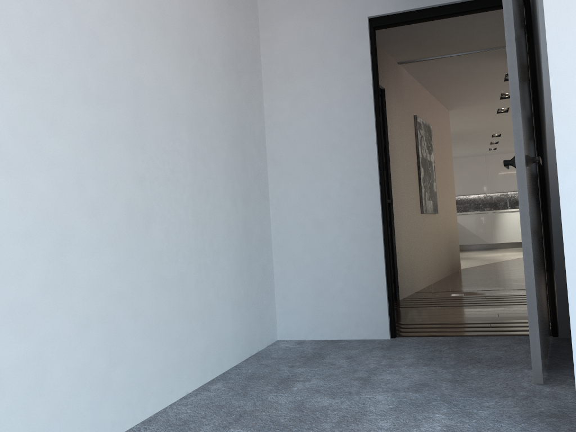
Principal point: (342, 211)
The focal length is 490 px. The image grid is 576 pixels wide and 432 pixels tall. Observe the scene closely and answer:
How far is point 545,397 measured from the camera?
6.38ft

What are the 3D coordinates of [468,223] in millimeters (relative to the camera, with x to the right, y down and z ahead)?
(3323, 314, 13009)

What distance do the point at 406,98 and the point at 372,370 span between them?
3.83 metres

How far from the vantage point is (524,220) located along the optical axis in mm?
2133

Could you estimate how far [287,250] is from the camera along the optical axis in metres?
3.34

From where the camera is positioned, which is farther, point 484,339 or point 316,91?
point 316,91

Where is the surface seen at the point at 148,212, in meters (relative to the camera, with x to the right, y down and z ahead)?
(-0.82, 0.01, 2.11)

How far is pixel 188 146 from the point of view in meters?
2.44

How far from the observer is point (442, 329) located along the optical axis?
3.35m

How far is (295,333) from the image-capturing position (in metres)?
3.31

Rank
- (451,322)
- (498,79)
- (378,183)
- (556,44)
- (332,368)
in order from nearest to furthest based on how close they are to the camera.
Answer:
(556,44) → (332,368) → (378,183) → (451,322) → (498,79)

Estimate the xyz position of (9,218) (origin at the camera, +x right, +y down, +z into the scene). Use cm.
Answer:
(-99, 2, 147)

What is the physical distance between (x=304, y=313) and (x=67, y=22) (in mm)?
2176

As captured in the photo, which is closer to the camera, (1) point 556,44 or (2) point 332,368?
(1) point 556,44

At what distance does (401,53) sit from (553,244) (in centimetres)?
315

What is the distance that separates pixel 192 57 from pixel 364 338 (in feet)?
6.44

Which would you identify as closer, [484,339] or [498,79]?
[484,339]

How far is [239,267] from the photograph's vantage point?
2875 millimetres

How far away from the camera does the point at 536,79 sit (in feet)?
9.80

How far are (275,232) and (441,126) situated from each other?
450 cm

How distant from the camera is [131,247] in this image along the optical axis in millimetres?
1987

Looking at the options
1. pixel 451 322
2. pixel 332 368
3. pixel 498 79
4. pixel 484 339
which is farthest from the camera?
pixel 498 79

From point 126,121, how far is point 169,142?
296mm
